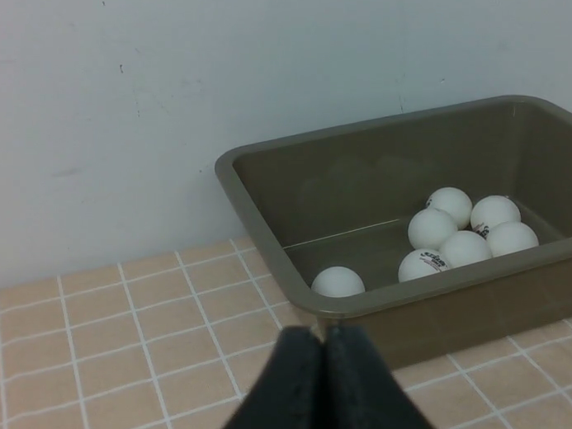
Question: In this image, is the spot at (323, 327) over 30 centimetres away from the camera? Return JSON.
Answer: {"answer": true}

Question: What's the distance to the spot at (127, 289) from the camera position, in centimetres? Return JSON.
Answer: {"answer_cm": 60.5}

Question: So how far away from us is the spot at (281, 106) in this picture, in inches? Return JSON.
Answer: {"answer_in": 24.3}

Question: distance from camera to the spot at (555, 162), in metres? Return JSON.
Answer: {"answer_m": 0.641}

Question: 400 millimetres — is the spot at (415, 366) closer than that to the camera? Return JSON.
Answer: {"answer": false}

